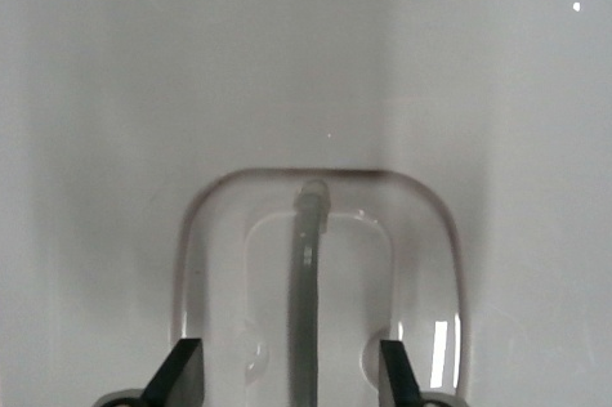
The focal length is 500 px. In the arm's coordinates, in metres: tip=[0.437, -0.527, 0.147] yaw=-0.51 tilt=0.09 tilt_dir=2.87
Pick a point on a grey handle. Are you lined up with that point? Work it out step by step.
Grey handle: at (307, 304)
Where the gripper would land: (291, 375)
Error right in the picture ≈ 0.006 m
Error up in the picture ≈ 0.025 m
Picture right, in the arm's axes = (cos(yaw), sin(yaw)) = (cos(-0.51), sin(-0.51)) = (0.873, -0.488)
Picture up, in the arm's axes = (-sin(yaw), cos(yaw)) = (0.488, 0.873)
Move = error right × picture right + error up × picture up = 0.006 × (0.873, -0.488) + 0.025 × (0.488, 0.873) = (0.017, 0.019) m
Target = tip + move = (0.437, -0.527) + (0.017, 0.019) = (0.454, -0.508) m
Distance to move = √(0.017² + 0.019²) = 0.025 m
Lined up (within 0.02 m)? 0.025 ≥ 0.02, so no
